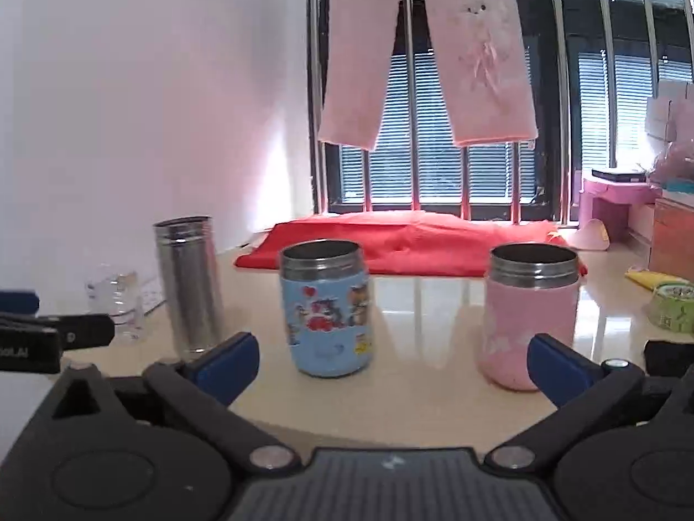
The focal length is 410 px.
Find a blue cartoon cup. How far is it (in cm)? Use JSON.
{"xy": [324, 278], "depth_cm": 34.1}
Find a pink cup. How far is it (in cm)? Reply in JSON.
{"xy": [532, 283], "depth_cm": 30.6}
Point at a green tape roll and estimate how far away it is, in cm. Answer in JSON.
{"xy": [680, 308], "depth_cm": 39.5}
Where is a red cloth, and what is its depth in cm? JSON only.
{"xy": [400, 242], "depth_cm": 82.7}
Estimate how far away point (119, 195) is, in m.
0.589
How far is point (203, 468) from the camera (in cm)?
4.8
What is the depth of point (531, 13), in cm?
95.5
